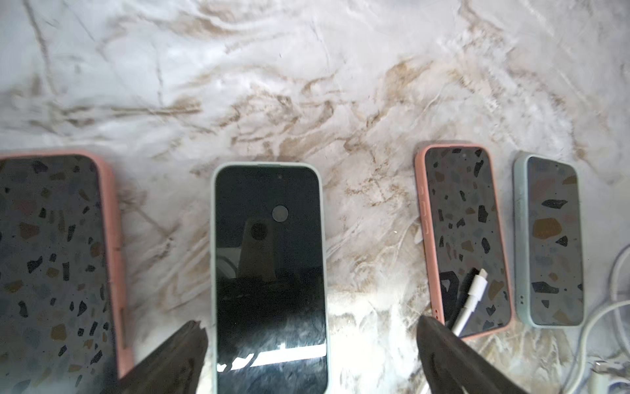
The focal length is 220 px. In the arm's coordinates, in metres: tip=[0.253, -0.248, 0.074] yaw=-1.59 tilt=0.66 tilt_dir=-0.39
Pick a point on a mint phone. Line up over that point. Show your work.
Mint phone: pixel (267, 270)
Where the gripper would land: (290, 299)
Gap right in the image ≈ -0.014 m
Gap up in the image ≈ 0.018 m
Image right, in the arm's axes = (cos(yaw), sin(yaw)) = (cos(-1.59), sin(-1.59)) = (-0.019, -1.000)
Image up, in the arm's axes = (-sin(yaw), cos(yaw)) = (1.000, -0.019)
Move = gap right × image right + gap up × image up = -0.014 × (-0.019, -1.000) + 0.018 × (1.000, -0.019) = (0.018, 0.014) m
New position = tip + move = (0.253, -0.248) + (0.018, 0.014) = (0.271, -0.234) m
Length of the move = √(0.018² + 0.014²) = 0.023 m
Lined up to begin with (within 0.02 m)? 0.023 ≥ 0.02, so no
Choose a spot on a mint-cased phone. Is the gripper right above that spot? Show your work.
Mint-cased phone: pixel (548, 242)
Where the gripper would land: (290, 299)
Gap right in the image ≈ 0.242 m
Gap up in the image ≈ 0.032 m
Image right, in the arm's axes = (cos(yaw), sin(yaw)) = (cos(-1.59), sin(-1.59)) = (-0.019, -1.000)
Image up, in the arm's axes = (-sin(yaw), cos(yaw)) = (1.000, -0.019)
Move = gap right × image right + gap up × image up = 0.242 × (-0.019, -1.000) + 0.032 × (1.000, -0.019) = (0.027, -0.243) m
New position = tip + move = (0.253, -0.248) + (0.027, -0.243) = (0.280, -0.491) m
Length of the move = √(0.027² + (-0.243)²) = 0.244 m
Lined up (within 0.02 m)? 0.244 ≥ 0.02, so no
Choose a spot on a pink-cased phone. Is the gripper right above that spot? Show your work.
Pink-cased phone: pixel (462, 231)
Where the gripper would land: (290, 299)
Gap right in the image ≈ 0.145 m
Gap up in the image ≈ 0.041 m
Image right, in the arm's axes = (cos(yaw), sin(yaw)) = (cos(-1.59), sin(-1.59)) = (-0.019, -1.000)
Image up, in the arm's axes = (-sin(yaw), cos(yaw)) = (1.000, -0.019)
Move = gap right × image right + gap up × image up = 0.145 × (-0.019, -1.000) + 0.041 × (1.000, -0.019) = (0.038, -0.146) m
New position = tip + move = (0.253, -0.248) + (0.038, -0.146) = (0.291, -0.394) m
Length of the move = √(0.038² + (-0.146)²) = 0.151 m
Lined up (within 0.02 m)? 0.151 ≥ 0.02, so no
